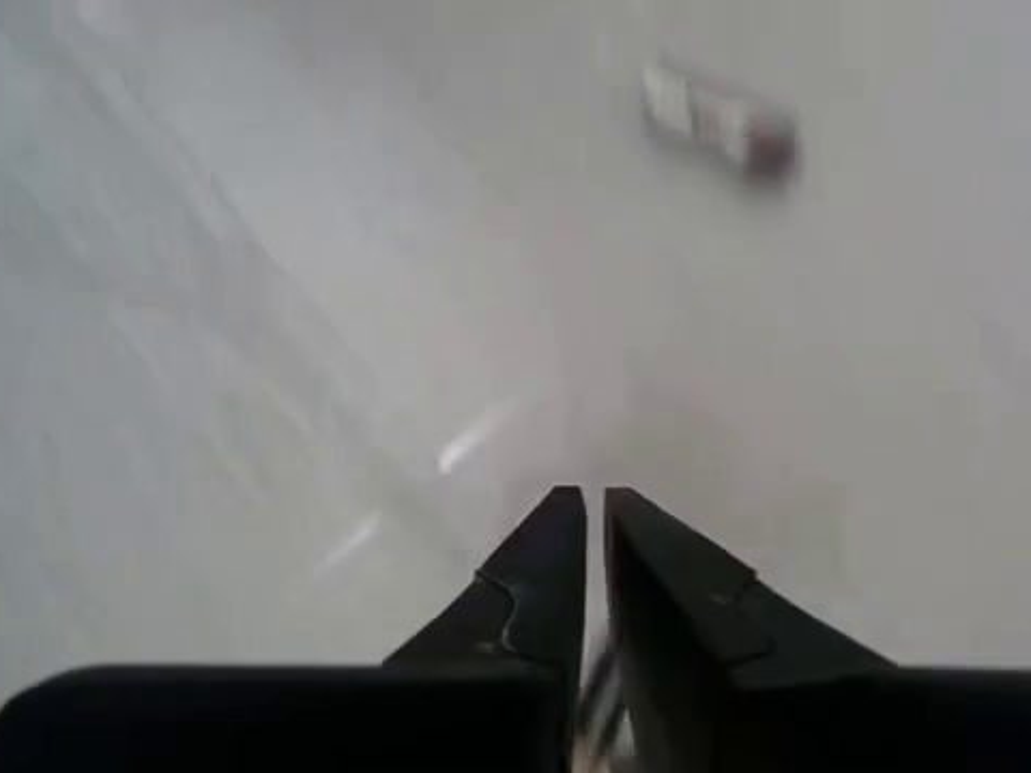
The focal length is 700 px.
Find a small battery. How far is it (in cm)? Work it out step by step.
Pixel: (703, 110)
Opposite edges: (642, 80), (796, 157)
Size in the image = √((796 - 642)² + (157 - 80)²) = 172 px
Real size ≈ 5.3 cm
Distance from the camera = focal length · real size / size in the image = 700 · 5.3 / 172 = 21.6 cm
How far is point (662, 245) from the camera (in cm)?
21.4
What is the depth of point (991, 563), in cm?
19.0
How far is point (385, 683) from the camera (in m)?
0.03
